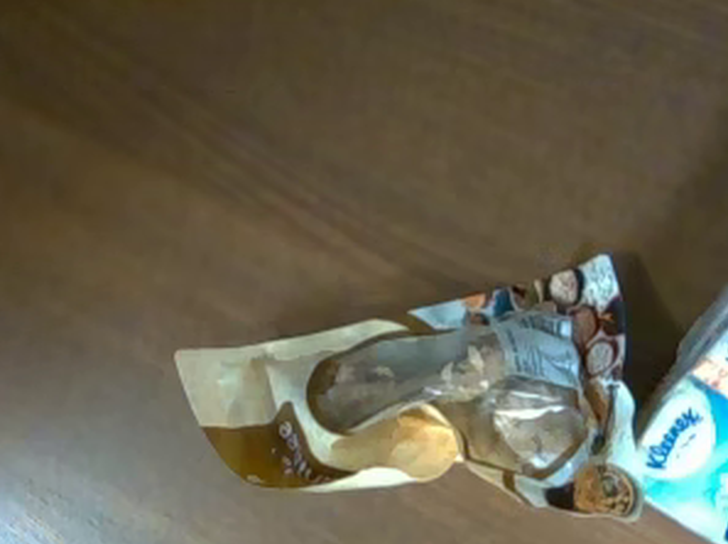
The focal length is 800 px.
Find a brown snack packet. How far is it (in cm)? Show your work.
Position in the image: (476, 383)
Edge pixels: (239, 472), (624, 386)
Apparent size = sqrt((624 - 239)**2 + (472 - 386)**2) = 394 px
Actual size ~ 18.0 cm
Depth = focal length * actual size / apparent size = 800 * 18.0 / 394 = 36.5 cm
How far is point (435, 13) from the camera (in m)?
0.439
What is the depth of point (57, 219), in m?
0.479
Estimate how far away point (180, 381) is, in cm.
44.8
